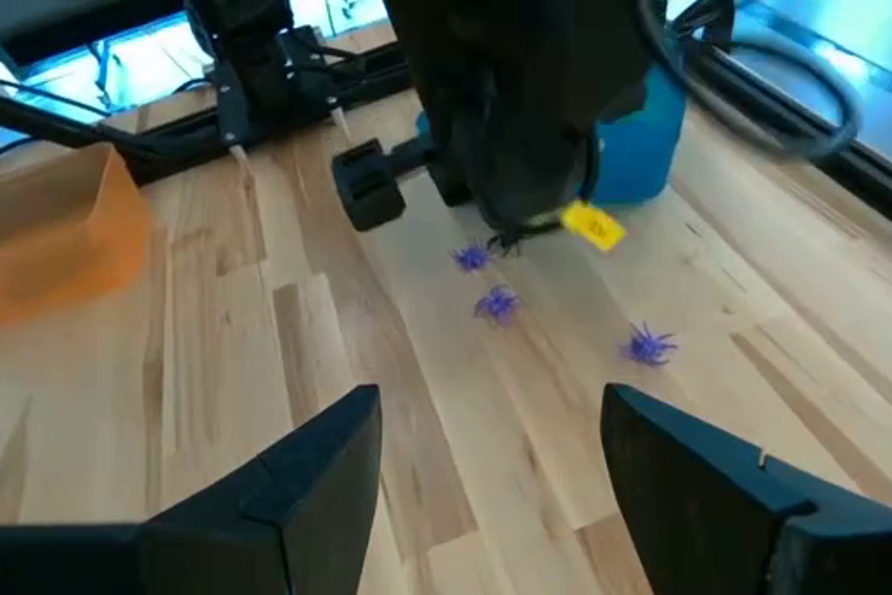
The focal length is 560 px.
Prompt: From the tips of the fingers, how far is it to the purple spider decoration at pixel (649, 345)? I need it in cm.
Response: 25.5 cm

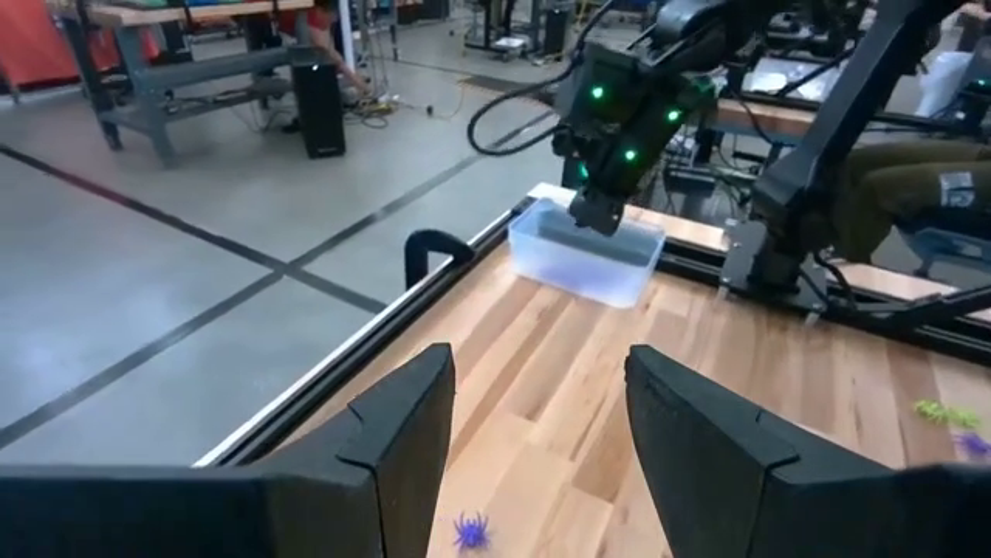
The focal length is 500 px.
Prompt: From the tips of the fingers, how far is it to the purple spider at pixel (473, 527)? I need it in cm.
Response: 32.2 cm

